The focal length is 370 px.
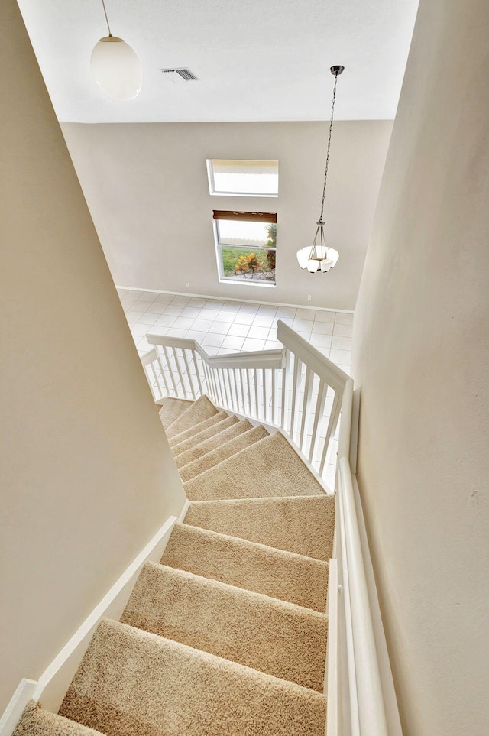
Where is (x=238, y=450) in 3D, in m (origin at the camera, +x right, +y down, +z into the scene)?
(-0.05, 0.66, 2.93)

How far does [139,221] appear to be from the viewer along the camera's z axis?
6535mm

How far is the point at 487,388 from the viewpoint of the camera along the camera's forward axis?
470 mm

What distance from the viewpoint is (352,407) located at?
174 centimetres

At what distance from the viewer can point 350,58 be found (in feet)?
9.00

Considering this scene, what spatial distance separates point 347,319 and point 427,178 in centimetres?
556

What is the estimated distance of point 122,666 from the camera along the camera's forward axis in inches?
43.9

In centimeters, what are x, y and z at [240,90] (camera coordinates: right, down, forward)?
(-4, -270, 359)

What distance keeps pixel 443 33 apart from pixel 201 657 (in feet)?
6.22

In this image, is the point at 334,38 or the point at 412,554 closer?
the point at 412,554

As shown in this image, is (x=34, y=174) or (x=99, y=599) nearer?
(x=34, y=174)

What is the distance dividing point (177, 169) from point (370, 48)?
12.5 feet

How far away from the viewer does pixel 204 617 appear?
4.31 ft

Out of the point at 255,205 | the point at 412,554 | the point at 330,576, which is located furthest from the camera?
the point at 255,205

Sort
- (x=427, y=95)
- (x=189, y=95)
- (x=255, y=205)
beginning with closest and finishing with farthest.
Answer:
(x=427, y=95)
(x=189, y=95)
(x=255, y=205)

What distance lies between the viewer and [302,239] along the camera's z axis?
589 centimetres

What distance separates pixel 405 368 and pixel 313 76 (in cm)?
334

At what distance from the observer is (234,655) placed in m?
1.21

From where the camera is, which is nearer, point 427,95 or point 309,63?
point 427,95

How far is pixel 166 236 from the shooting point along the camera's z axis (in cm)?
658

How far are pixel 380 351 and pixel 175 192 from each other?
5651 mm

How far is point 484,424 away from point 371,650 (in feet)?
1.93

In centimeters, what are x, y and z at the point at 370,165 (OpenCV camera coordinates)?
(170, -272, 495)
